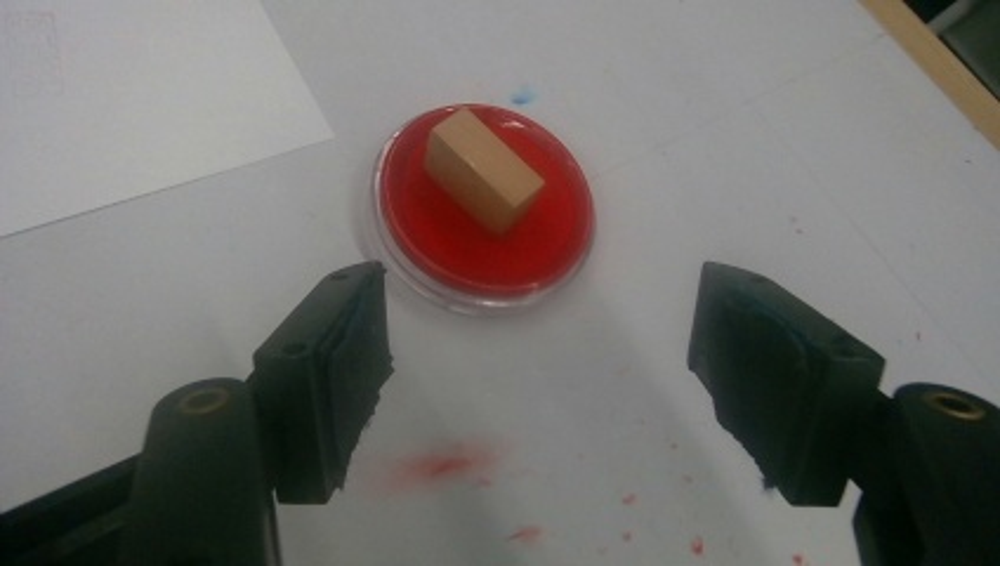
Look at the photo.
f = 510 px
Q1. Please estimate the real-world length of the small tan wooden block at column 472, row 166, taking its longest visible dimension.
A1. 3.6 cm.

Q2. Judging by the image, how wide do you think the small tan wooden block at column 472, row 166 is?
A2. 2.5 cm.

